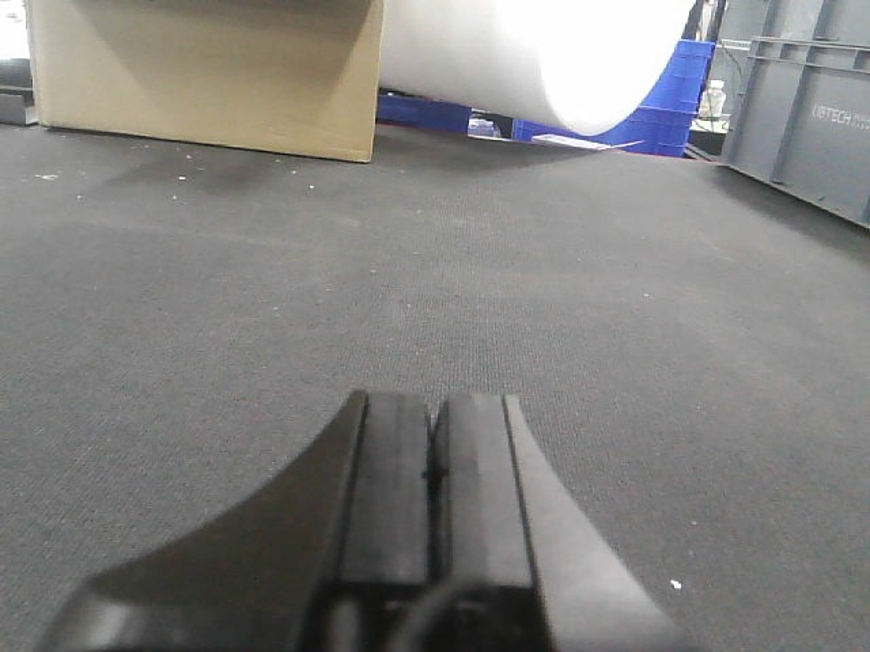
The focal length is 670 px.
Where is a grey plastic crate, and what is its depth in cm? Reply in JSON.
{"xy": [798, 136], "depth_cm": 103.6}
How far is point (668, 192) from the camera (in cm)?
100.7
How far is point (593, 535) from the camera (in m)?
0.080
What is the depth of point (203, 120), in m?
0.947
